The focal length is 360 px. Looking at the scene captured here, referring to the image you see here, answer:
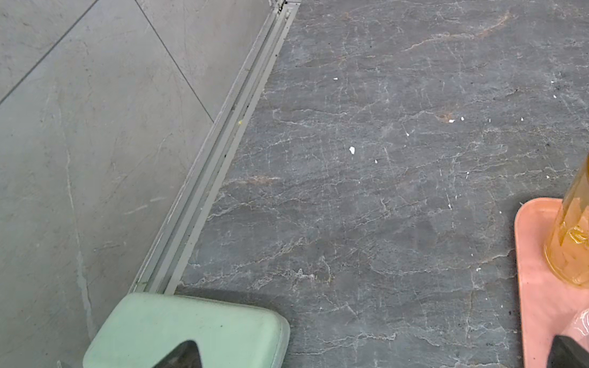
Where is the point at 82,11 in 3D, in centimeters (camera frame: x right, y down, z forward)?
(-18.9, -15.1, 37.7)

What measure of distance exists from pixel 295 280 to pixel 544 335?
237 mm

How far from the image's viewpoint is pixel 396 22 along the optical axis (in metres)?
0.527

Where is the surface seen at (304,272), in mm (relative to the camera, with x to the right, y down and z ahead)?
(14, 83, 380)

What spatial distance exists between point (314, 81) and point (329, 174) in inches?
5.86

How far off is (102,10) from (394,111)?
0.325 metres

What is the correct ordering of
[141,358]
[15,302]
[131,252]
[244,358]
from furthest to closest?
[131,252] → [15,302] → [141,358] → [244,358]

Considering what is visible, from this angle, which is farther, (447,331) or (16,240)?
(16,240)

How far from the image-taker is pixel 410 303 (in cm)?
33.4

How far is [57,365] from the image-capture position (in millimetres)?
417

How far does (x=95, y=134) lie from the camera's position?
41.2 cm

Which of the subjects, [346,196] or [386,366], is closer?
[386,366]

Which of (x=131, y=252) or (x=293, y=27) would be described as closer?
(x=131, y=252)

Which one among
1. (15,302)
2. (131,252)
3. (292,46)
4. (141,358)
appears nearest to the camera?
(141,358)

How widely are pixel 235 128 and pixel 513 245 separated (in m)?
0.367

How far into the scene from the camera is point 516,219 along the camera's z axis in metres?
0.329

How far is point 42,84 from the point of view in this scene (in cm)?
35.9

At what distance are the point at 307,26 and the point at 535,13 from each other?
0.354 meters

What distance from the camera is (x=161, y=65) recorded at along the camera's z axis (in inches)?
18.67

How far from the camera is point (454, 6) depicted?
1.686 ft

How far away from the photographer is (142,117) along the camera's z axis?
46.2cm

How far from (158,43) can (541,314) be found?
49.3cm

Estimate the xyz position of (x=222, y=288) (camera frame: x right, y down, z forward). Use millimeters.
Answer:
(-67, 98, 399)
